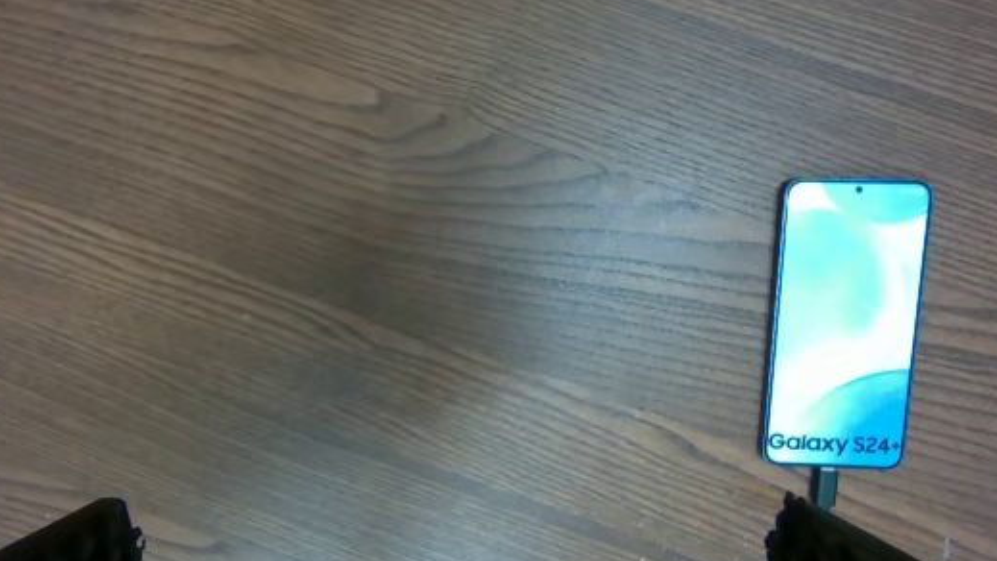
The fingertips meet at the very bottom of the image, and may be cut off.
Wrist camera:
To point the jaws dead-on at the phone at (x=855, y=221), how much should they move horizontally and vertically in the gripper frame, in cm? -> 22.2 centimetres to the right, 2.7 centimetres down
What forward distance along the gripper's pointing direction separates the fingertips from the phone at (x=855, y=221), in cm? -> 24.7 centimetres
